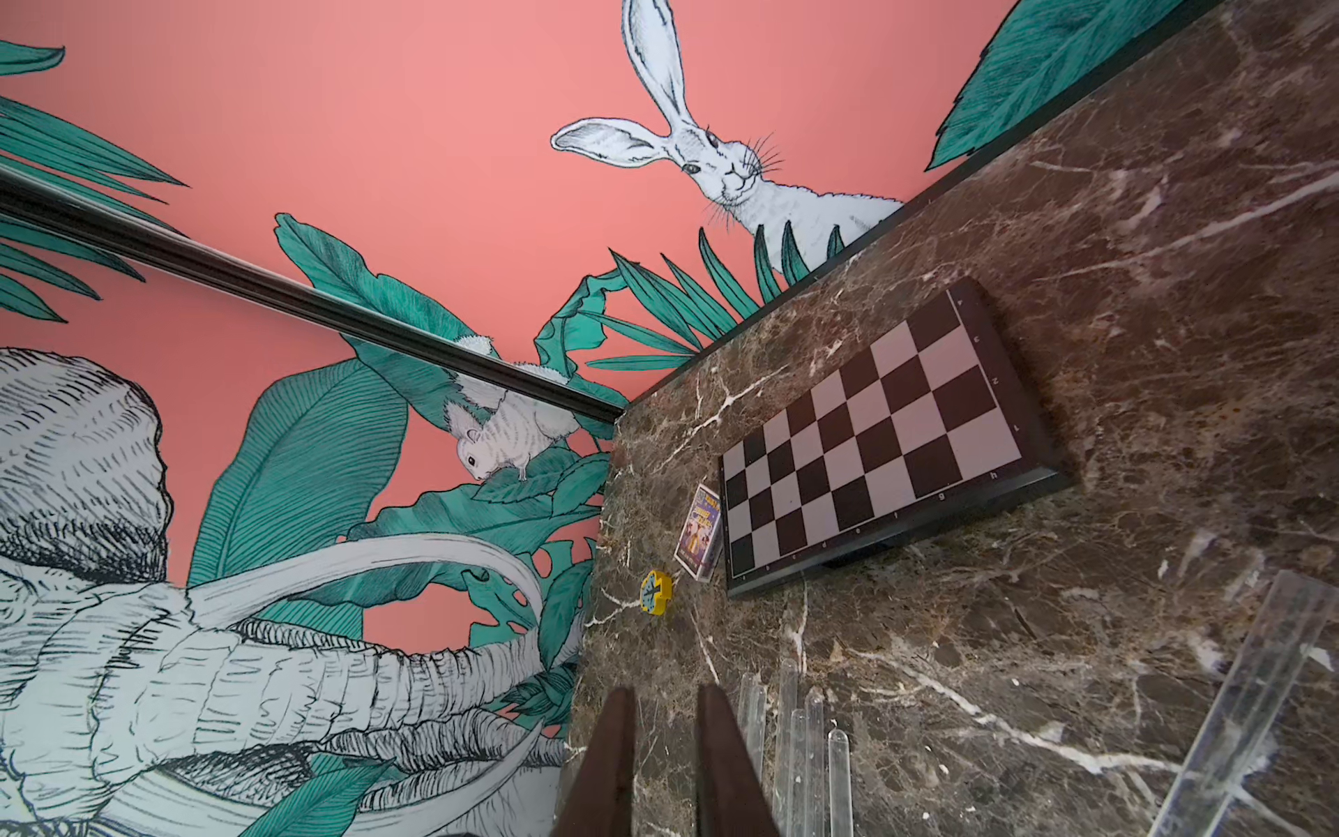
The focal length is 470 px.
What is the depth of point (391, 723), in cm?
64.7
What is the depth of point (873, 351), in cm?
37.6
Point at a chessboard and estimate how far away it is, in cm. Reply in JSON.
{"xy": [913, 446], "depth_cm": 32.3}
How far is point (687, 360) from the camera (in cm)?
75.4
